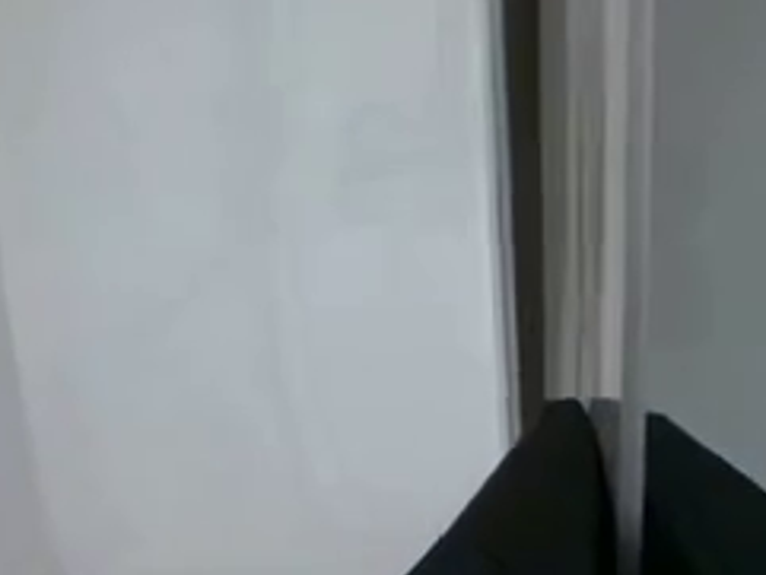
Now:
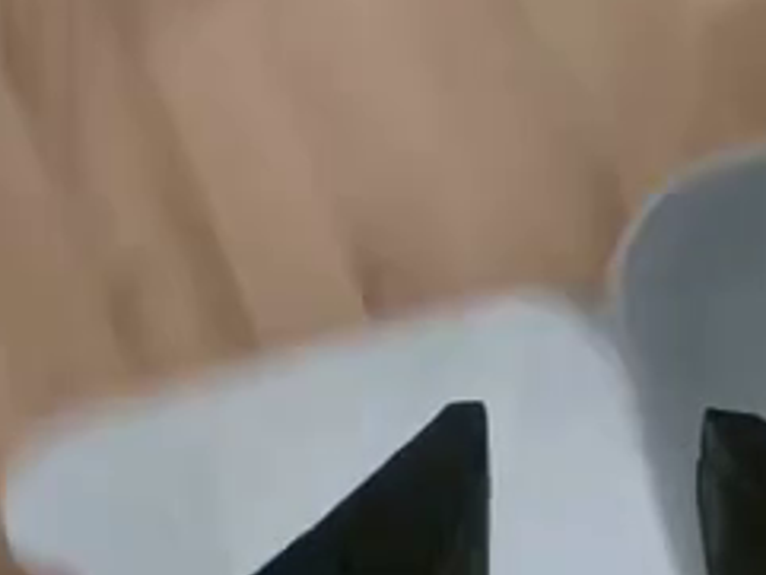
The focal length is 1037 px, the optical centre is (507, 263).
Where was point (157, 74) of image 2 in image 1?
out of view
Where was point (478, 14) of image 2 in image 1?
out of view
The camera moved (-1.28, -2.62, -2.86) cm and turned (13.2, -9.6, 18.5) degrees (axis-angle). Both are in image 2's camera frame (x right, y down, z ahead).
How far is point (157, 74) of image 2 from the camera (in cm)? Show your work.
In image 1: out of view, so can't triangulate
Depth ~ 36.9 cm
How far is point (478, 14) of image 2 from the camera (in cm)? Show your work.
In image 1: out of view, so can't triangulate
Depth ~ 34.9 cm
